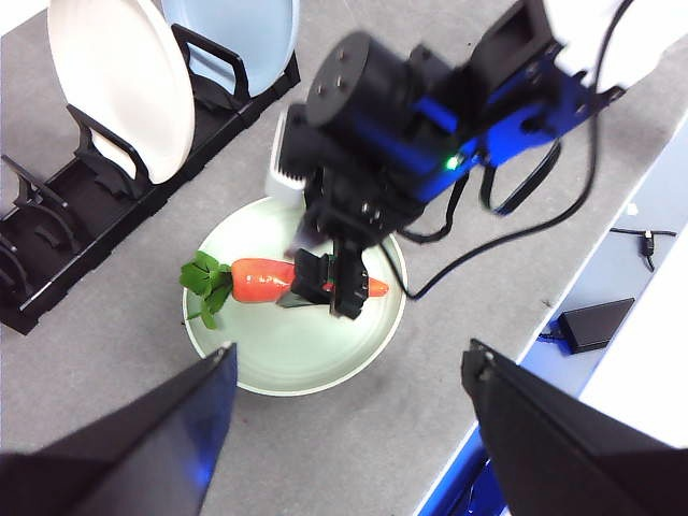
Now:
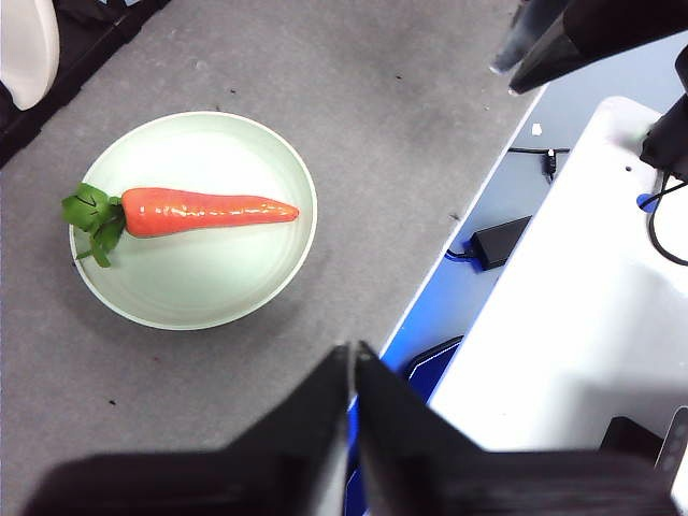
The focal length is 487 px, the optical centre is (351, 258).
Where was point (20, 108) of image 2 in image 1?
[154, 182]
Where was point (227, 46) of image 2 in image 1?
hidden
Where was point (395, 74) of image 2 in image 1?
hidden
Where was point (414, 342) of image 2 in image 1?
hidden
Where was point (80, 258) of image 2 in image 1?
[189, 318]
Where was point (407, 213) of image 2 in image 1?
[497, 296]
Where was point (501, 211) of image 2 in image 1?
[594, 294]
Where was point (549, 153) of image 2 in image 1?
[646, 234]
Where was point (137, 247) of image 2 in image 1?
[240, 312]
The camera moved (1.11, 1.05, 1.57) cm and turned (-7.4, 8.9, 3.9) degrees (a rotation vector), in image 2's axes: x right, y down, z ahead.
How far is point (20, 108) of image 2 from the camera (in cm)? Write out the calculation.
Same point in image 1: (154, 182)
Lens distortion: small
Corrected for the turn = (154, 182) rotated by (7.4, -8.9, -3.9) degrees = (44, 125)
Parallax in x = 44 - 20 = 24 px
Pixels from centre = 44 - 351 = -307 px
Depth = (focal length × move right - pixels from centre × move ahead) / parallax = (487 × 1.11 - (-307) × 1.57) / 24 = (540.57 - (-481.99)) / 24 = 1022.56 / 24 = 42.6 cm
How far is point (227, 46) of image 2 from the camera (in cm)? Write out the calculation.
Same point in image 1: hidden, so can't triangulate
Depth by eye ≈ 49.8 cm
